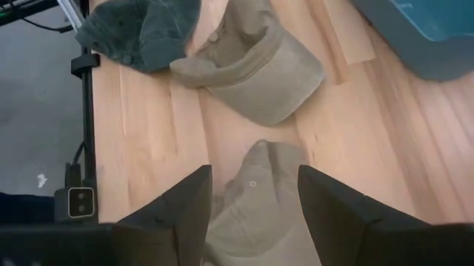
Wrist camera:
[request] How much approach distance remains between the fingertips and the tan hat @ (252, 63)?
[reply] 24.1 centimetres
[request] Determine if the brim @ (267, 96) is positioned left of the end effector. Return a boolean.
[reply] False
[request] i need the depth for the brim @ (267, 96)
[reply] 32.8 centimetres
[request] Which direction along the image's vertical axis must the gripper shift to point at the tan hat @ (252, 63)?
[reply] Up
